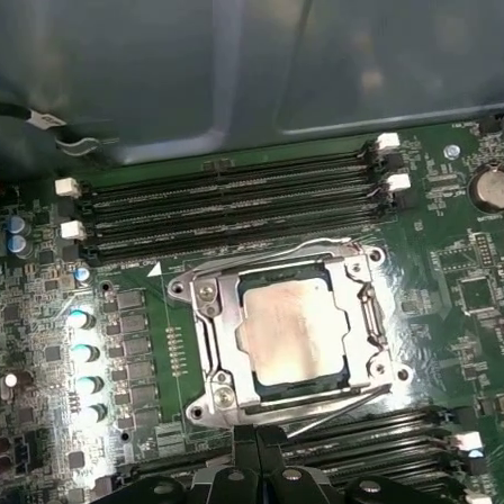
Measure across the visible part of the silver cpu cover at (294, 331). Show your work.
Real size: about 8.3 cm
Endpoints: (199, 351), (380, 314)
Size in the image = sqrt((380 - 199)^2 + (351 - 314)^2) = 185 px
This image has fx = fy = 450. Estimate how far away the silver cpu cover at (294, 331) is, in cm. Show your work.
Distance = focal length * real size / size in the image = 450 * 8.3 / 185 = 20.2 cm
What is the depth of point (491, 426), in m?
0.200
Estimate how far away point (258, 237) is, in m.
0.208
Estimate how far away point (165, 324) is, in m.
0.201
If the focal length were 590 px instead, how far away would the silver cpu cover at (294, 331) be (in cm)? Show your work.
Distance = focal length * real size / size in the image = 590 * 8.3 / 185 = 26.5 cm
